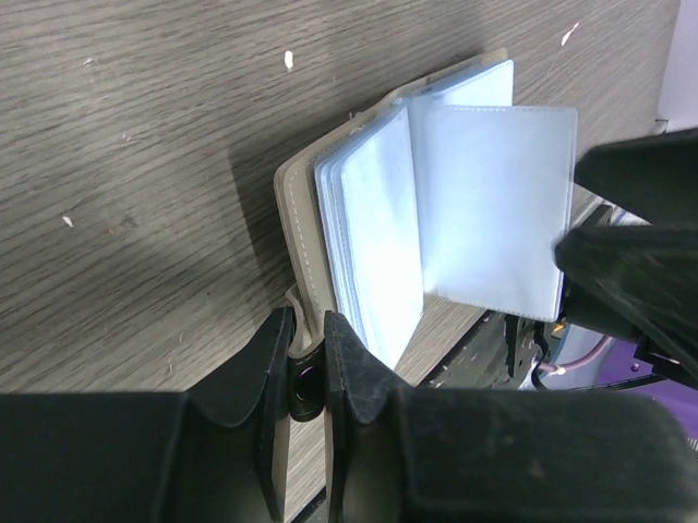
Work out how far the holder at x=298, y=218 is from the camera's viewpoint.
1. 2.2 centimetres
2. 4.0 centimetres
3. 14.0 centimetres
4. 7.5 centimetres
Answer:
3. 14.0 centimetres
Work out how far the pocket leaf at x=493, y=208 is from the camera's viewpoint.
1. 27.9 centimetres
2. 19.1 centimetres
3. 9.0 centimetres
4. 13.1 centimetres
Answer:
2. 19.1 centimetres
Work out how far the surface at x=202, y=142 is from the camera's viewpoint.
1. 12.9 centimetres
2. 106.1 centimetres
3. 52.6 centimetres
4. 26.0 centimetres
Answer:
1. 12.9 centimetres
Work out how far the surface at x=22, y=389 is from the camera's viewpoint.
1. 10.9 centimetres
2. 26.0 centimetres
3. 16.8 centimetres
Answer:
1. 10.9 centimetres
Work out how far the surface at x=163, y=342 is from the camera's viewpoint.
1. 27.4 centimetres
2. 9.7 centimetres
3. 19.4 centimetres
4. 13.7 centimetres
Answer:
4. 13.7 centimetres
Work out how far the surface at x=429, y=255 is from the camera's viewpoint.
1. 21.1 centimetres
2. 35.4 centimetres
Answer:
1. 21.1 centimetres
